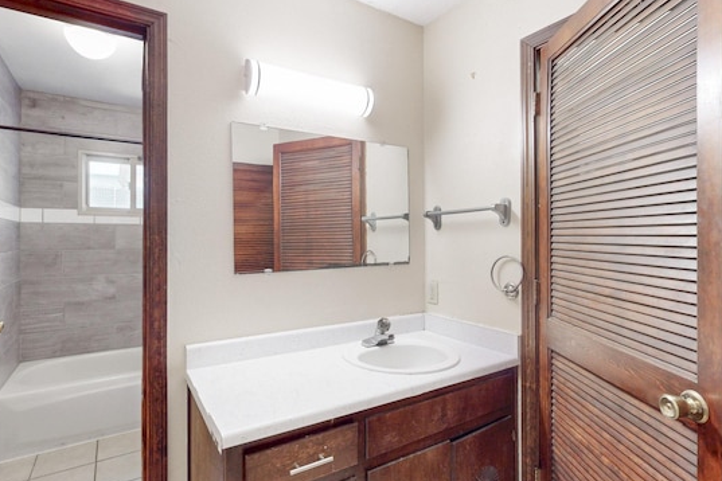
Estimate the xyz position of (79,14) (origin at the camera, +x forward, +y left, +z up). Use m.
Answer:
(1.18, 0.91, 0.73)

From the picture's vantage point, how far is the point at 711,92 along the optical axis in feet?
2.50

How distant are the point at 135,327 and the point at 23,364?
0.72 meters

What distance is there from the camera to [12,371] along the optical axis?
8.11 feet

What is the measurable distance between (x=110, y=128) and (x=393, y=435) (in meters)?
3.17

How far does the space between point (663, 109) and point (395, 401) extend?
3.42ft

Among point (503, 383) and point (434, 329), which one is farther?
point (434, 329)

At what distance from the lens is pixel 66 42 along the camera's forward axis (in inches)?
80.2

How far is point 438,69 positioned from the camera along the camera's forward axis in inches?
73.9

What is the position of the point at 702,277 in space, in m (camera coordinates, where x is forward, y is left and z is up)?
(0.79, -0.68, -0.07)

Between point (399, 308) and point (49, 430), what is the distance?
2.26 meters

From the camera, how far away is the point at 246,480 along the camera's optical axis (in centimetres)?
94

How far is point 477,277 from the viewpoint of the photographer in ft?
5.60

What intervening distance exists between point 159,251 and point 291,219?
1.73 feet

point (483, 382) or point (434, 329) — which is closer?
point (483, 382)

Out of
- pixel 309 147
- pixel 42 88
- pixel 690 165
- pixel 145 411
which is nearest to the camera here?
pixel 690 165

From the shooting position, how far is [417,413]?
1.23 m

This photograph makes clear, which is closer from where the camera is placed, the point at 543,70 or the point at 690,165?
the point at 690,165

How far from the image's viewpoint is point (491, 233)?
5.42ft

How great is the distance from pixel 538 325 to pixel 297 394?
93 cm

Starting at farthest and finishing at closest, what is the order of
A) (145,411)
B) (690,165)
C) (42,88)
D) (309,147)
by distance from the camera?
(42,88)
(309,147)
(145,411)
(690,165)

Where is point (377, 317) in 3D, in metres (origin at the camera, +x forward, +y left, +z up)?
(1.83, -0.07, -0.37)

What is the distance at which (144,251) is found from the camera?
1.26 metres
